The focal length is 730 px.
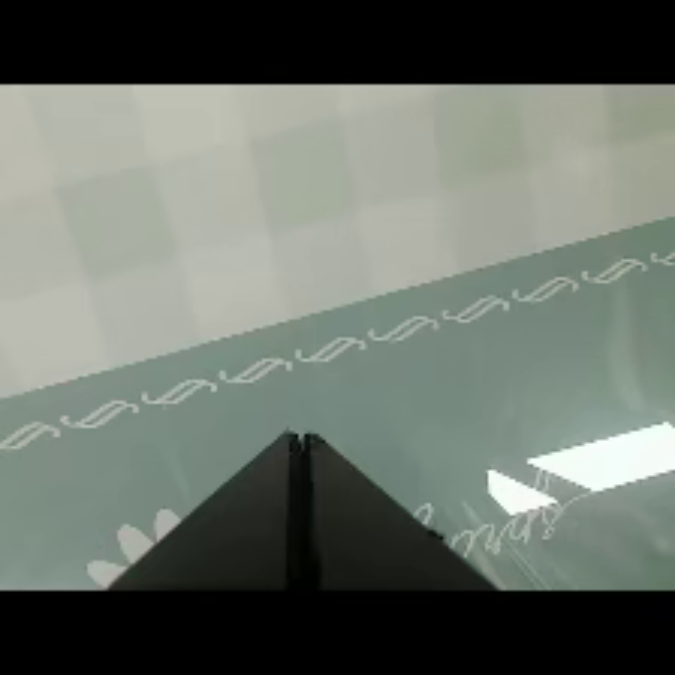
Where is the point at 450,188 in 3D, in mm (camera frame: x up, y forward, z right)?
(70, 316, 59)

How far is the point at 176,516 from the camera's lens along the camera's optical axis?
13.22 inches

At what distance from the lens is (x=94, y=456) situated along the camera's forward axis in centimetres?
32.0

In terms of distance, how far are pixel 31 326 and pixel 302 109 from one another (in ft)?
0.469

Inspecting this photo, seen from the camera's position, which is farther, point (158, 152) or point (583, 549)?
point (583, 549)

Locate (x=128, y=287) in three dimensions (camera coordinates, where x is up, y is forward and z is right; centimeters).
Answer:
(2.6, 30.3, -7.8)

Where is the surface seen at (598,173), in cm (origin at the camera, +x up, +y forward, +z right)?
(7.9, 32.6, 12.8)

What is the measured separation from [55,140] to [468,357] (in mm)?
202

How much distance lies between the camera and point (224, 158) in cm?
29.5

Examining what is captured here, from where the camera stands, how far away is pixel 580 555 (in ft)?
1.264

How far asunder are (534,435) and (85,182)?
9.41 inches

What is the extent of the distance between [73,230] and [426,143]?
0.151m

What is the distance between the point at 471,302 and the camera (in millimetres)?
333

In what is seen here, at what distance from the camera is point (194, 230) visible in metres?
0.301

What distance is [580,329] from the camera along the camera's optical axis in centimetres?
34.7

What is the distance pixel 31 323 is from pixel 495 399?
213 millimetres

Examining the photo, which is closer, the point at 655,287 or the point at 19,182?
the point at 19,182

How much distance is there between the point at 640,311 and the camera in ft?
1.150

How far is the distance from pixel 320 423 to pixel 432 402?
0.178 ft

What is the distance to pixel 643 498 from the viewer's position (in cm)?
38.2
